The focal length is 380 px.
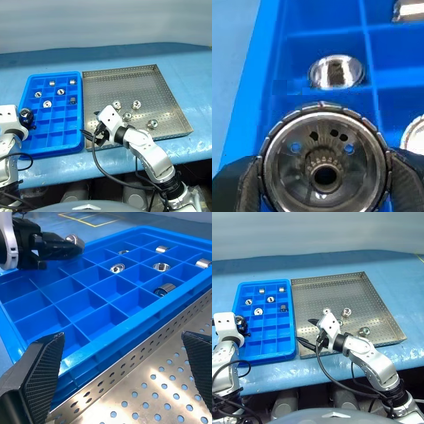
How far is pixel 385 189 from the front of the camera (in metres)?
0.106

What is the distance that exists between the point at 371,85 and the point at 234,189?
0.140 metres

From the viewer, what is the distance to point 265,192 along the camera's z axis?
10.7 centimetres

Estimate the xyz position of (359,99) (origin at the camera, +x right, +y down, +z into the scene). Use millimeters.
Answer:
(21, -3, 200)

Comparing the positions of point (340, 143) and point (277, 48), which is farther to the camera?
point (277, 48)

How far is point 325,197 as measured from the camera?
10.8cm

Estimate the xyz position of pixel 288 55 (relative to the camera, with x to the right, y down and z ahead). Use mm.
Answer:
(-19, -31, 234)

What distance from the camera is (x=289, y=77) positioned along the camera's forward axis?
23.2 cm

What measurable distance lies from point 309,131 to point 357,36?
0.143m

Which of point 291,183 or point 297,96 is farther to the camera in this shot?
point 297,96

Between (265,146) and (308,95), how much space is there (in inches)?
3.62

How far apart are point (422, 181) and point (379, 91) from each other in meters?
0.118

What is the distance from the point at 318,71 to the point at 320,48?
20 mm

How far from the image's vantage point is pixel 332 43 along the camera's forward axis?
24.1cm

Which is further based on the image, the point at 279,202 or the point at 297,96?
the point at 297,96

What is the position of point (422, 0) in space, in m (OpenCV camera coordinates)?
(0.070, -0.071, 0.260)

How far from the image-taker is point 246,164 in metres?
0.098

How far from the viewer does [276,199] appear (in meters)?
0.107

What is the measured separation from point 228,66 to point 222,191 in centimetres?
21.5

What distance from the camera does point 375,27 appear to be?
0.238 meters

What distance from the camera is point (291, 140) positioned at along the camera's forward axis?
109mm
